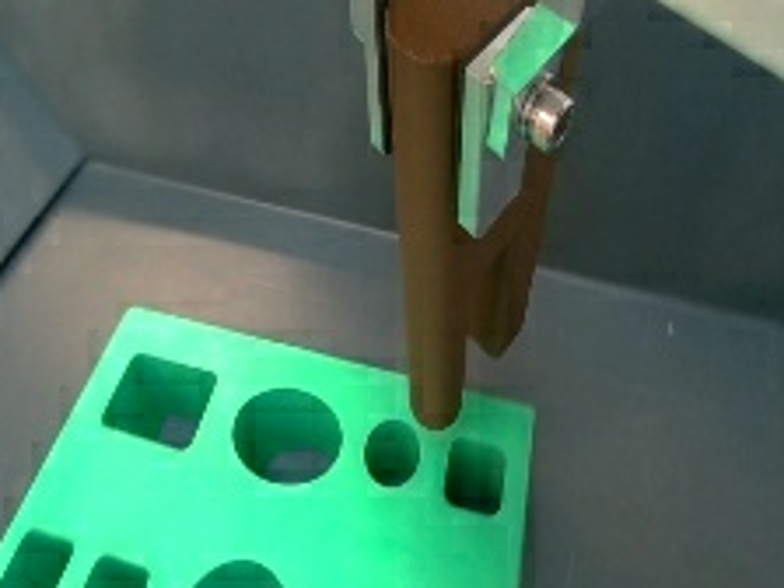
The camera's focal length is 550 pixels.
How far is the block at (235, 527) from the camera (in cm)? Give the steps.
True size ~ 22.8 cm
Edge pixels: (22, 510), (521, 552)
Apparent size = sqrt((521 - 22)**2 + (552 - 510)**2) = 501 px
Distance from the camera = focal length * true size / apparent size = 550 * 22.8 / 501 = 25.0 cm
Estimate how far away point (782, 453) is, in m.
0.30
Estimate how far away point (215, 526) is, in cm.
24.4
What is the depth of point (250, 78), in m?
0.37
